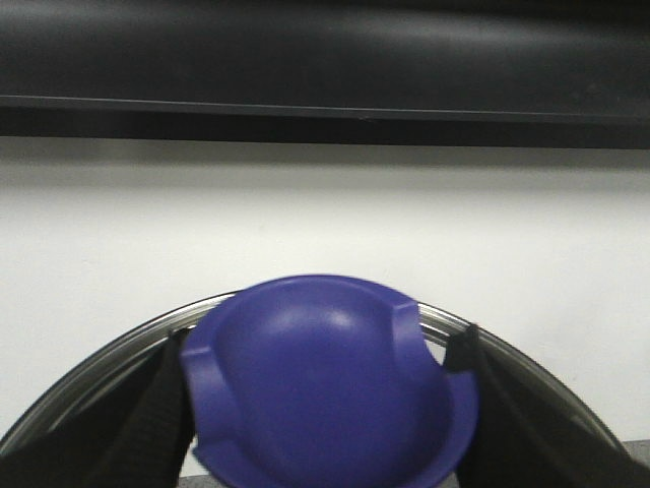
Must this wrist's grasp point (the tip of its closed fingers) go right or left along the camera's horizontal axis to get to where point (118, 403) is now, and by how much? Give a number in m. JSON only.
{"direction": "left", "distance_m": 0.031}

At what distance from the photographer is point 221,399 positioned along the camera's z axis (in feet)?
0.318

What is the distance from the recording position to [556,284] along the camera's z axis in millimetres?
440

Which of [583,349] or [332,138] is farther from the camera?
[583,349]

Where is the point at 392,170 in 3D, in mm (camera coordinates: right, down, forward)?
(52, -42, 391)

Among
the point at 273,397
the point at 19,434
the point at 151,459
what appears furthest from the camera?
the point at 19,434

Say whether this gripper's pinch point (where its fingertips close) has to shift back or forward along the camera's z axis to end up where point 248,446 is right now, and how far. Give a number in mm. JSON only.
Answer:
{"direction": "back", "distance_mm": 19}

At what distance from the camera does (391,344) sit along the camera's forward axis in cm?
11.2

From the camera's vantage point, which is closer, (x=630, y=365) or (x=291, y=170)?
(x=291, y=170)

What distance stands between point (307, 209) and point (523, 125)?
164 millimetres

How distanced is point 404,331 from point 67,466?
0.071m

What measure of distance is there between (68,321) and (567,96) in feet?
1.301

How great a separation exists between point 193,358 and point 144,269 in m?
0.303

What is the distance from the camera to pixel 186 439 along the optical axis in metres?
0.101

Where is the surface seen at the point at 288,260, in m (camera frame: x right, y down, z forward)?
(-0.029, 0.029, 0.398)

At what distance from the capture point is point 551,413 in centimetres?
8.2

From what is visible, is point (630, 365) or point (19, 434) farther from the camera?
point (630, 365)

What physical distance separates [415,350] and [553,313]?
0.387 m

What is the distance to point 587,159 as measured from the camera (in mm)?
414

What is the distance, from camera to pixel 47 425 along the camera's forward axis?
148mm

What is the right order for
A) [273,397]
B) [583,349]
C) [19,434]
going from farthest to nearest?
[583,349] → [19,434] → [273,397]

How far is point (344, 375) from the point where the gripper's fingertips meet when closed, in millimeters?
6

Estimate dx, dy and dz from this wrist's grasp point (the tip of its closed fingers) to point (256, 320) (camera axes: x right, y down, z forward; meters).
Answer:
(-0.016, -0.010, 0.001)

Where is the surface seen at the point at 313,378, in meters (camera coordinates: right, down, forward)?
(-0.003, 0.035, 0.112)

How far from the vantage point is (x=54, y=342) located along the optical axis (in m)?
0.387

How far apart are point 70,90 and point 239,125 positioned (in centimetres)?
9.6

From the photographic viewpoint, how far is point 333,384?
11.1cm
